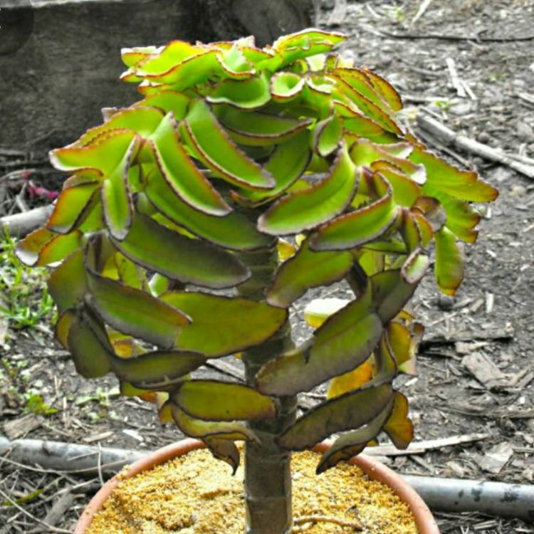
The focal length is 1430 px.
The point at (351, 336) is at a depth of 1.26 m.
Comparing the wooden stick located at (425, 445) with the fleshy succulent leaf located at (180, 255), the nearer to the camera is the fleshy succulent leaf.
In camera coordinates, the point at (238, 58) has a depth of 1.27 m.
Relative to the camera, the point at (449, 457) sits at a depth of 1.97 m.
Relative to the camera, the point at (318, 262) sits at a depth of 1.25 m.
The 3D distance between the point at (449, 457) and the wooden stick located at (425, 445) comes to 0.04 m.
